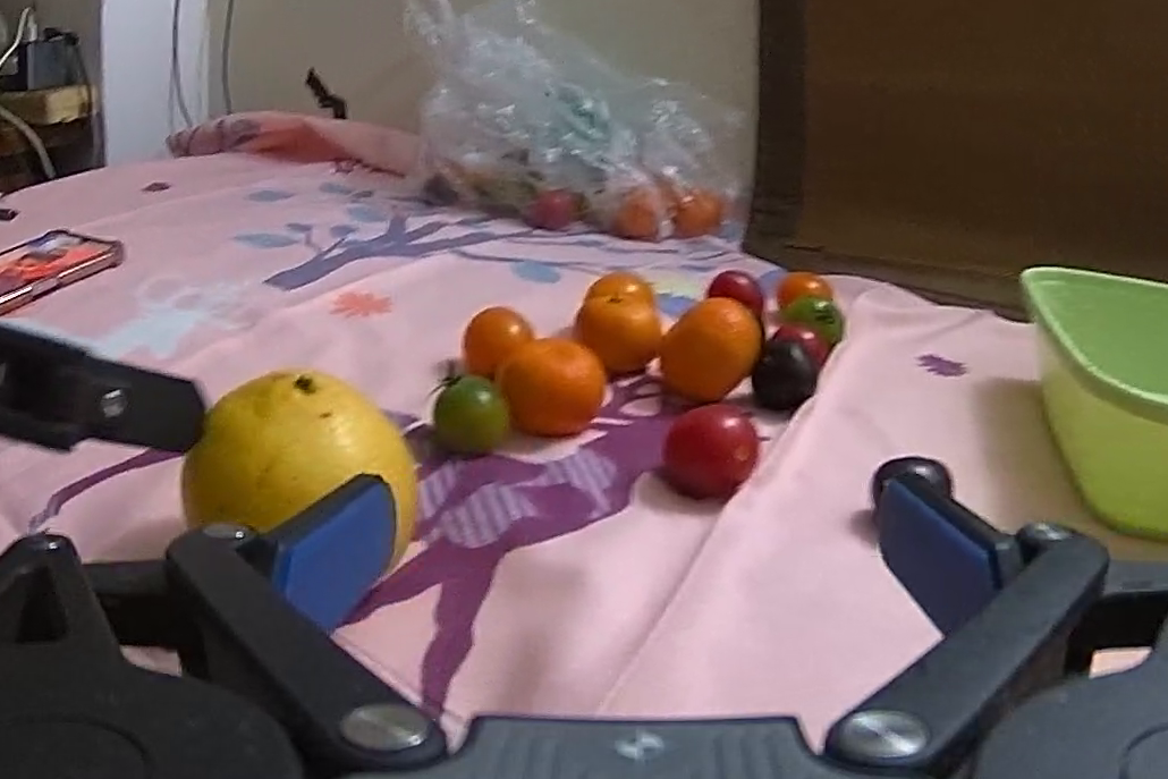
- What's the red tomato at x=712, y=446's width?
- 3.0 centimeters
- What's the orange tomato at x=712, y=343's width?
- 4.3 centimeters
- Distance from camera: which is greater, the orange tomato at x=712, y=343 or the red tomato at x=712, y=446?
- The orange tomato
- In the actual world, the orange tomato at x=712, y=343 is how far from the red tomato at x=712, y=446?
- 6.3 centimeters
